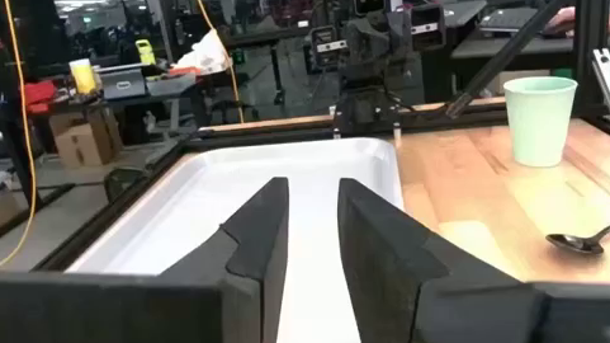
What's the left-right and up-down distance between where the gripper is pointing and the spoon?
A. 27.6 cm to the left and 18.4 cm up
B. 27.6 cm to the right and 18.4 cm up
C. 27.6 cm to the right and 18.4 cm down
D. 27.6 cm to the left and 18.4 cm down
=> C
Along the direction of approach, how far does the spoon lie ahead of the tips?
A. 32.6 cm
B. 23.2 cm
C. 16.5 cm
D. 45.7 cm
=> B
